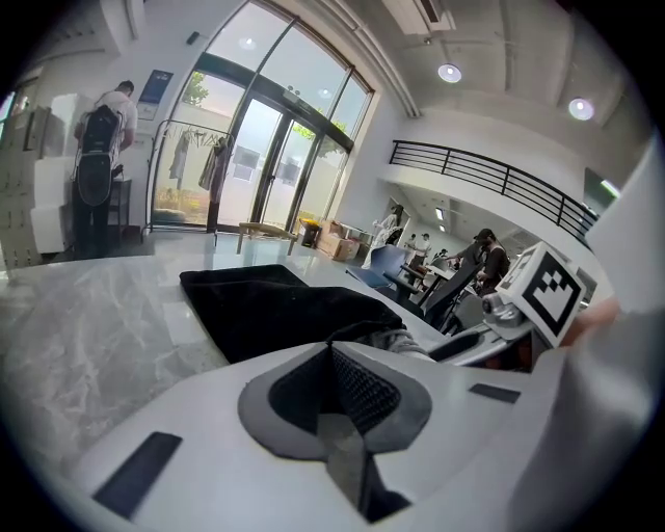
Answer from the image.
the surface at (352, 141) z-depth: 311cm.
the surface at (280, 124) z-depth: 204cm.
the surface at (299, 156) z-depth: 261cm.
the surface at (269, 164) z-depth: 234cm.
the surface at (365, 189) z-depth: 381cm.
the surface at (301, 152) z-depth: 259cm.
